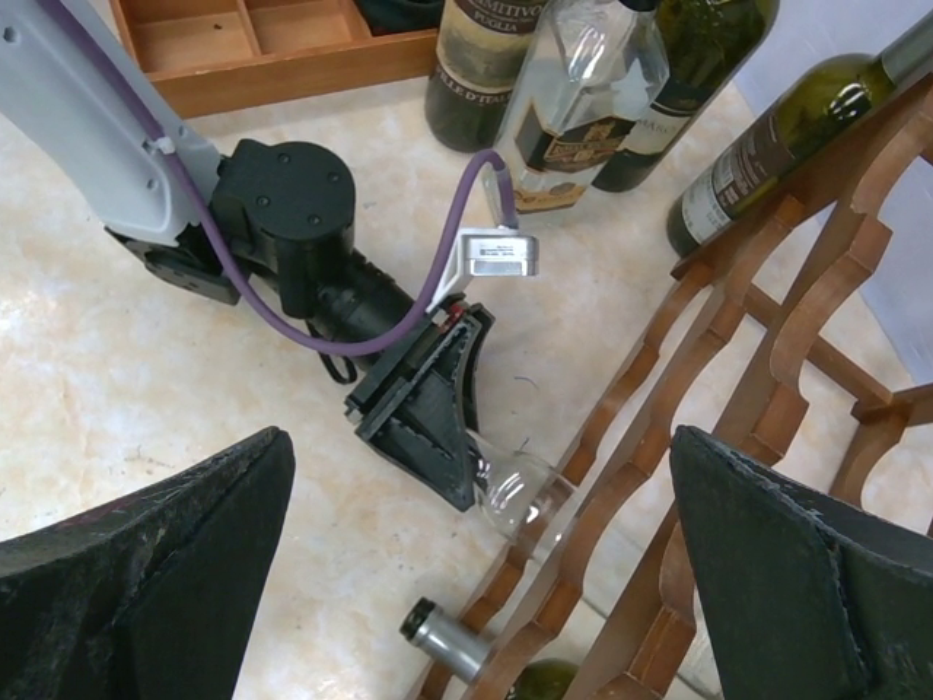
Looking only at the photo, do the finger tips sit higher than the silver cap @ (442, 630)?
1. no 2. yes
2. yes
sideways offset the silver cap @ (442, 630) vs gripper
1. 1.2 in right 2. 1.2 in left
2. 1.2 in left
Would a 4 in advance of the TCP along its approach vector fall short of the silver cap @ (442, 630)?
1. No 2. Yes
1. No
